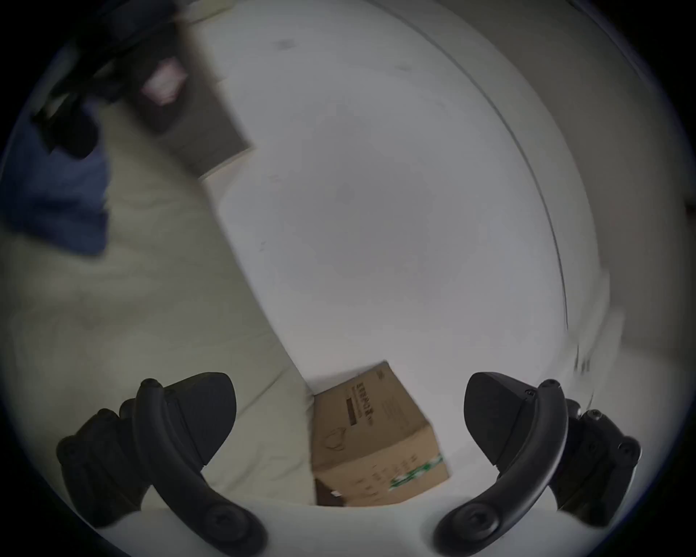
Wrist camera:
I need to know: is the surface at (407,426) nearer the camera than the surface at (456,127) is?
A: No
B: Yes
B: Yes
How far from the camera would you say the surface at (258,381) is?
A: 0.650 m
B: 0.928 m
A: 0.650 m
I'd like the distance from the camera to the surface at (479,215).
A: 0.548 m
B: 0.253 m
C: 2.572 m
D: 1.187 m
D: 1.187 m
Which one is more in the foreground, the surface at (185,193) or the surface at (382,251)?
A: the surface at (185,193)
B: the surface at (382,251)
A: the surface at (185,193)
how far apart the surface at (318,350) and the surface at (456,127)
A: 0.338 m
B: 1.880 m
C: 0.598 m
D: 1.061 m
B: 1.880 m
Length of the straight line joining the surface at (407,426) and the surface at (258,381)?
A: 0.603 m
B: 0.253 m
C: 0.391 m
D: 0.929 m
A: 0.603 m
What's the spatial distance between the surface at (382,251) and the surface at (479,215)?
A: 0.766 m
B: 1.240 m
A: 0.766 m
